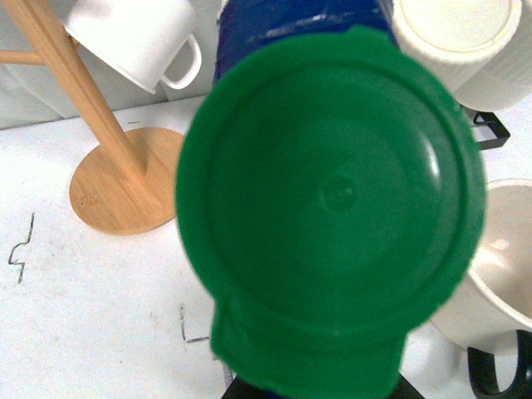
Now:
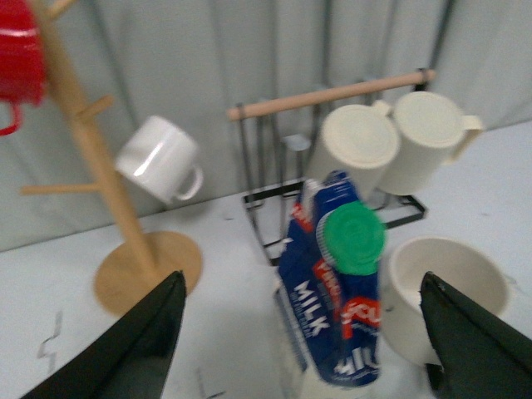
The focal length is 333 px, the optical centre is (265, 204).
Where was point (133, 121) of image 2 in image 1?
out of view
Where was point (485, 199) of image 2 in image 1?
out of view
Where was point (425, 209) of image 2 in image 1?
[509, 135]
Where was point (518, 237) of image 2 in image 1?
out of view
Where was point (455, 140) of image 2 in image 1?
out of view
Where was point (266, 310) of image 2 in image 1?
hidden
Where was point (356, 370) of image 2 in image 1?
out of view
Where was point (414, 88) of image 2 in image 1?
out of view
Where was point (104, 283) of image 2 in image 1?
[81, 187]
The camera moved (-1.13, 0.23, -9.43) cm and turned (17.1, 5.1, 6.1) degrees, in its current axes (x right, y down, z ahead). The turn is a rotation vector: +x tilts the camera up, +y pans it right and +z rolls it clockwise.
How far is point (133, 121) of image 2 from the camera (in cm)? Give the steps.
Match in image 1: out of view, so can't triangulate
Estimated depth ≈ 36.2 cm
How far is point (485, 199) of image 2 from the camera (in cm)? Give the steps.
Match in image 1: out of view, so can't triangulate
Estimated depth ≈ 47.0 cm
